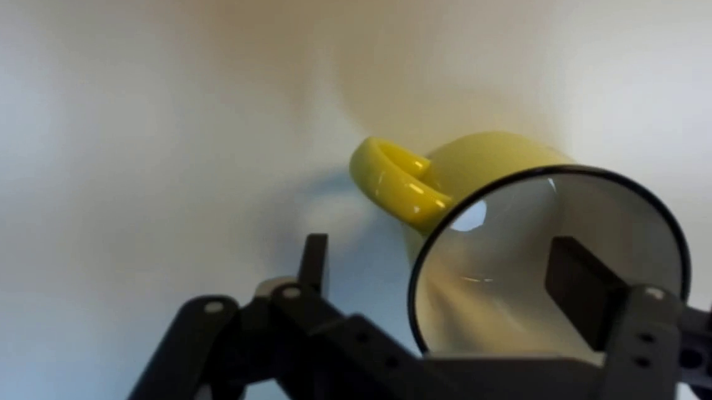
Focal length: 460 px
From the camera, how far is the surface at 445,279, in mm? 232 millimeters.
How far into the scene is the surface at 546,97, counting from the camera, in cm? 21.6 centimeters.
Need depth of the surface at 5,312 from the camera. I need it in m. 0.267 meters.
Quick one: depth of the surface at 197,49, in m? 0.210 meters.
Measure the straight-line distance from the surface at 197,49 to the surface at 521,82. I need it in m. 0.151 meters.
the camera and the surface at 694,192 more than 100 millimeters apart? Yes.
